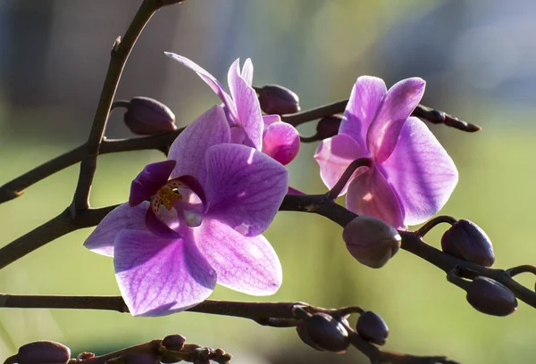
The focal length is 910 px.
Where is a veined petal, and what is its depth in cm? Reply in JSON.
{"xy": [420, 172], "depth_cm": 33.3}
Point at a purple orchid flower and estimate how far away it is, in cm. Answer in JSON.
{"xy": [195, 223], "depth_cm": 30.6}
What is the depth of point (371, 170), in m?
0.334
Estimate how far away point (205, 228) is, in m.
0.313
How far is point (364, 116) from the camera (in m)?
0.338
